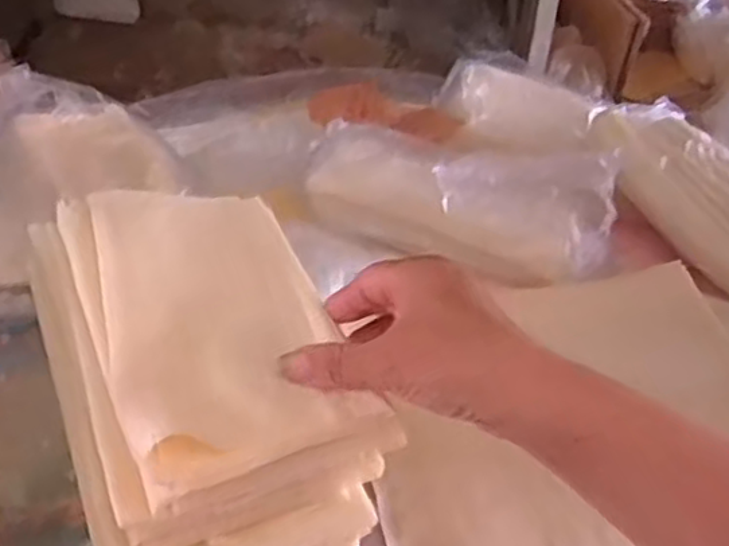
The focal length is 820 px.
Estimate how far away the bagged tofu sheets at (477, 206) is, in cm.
75.4
